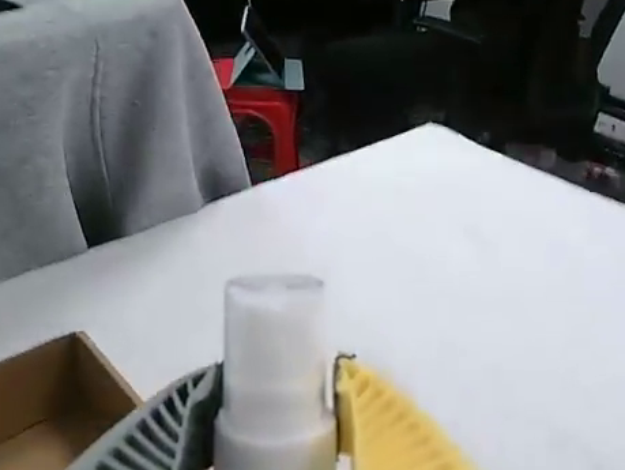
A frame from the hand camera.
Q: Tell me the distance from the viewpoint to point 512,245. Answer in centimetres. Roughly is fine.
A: Maybe 54 centimetres.
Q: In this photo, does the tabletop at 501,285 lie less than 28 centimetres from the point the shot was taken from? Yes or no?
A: No
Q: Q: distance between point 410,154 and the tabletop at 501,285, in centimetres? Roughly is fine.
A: Estimated: 23 centimetres.
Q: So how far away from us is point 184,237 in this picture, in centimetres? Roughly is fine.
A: It's 52 centimetres away.
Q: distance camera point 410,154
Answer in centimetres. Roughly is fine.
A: 68 centimetres from the camera.
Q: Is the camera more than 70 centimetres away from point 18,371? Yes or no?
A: No
